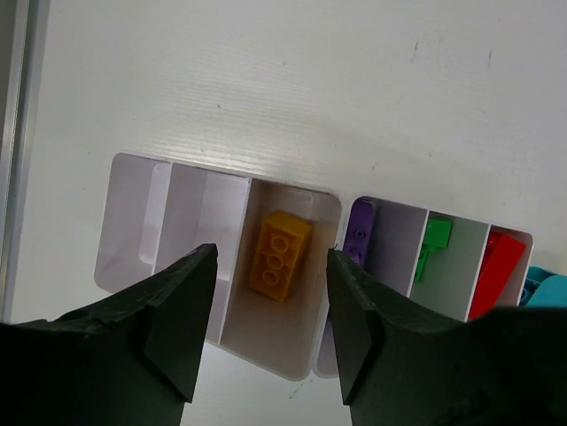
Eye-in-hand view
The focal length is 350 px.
**Question:** Follow the gripper's pointing line: does it get within 31 mm of the yellow brick at 281,254? Yes or no?
**Answer:** no

**Question:** Relative to the gripper, is the red brick at 498,267 on the left? Yes or no?
**Answer:** no

**Question:** which closer to fingertip, the purple brick at 359,232 or the green brick at 433,244
Tell me briefly.
**Answer:** My pick is the purple brick.

**Question:** how far do I still have to push forward to be even with the red brick at 498,267
Tell me briefly.
**Answer:** 43 mm forward.

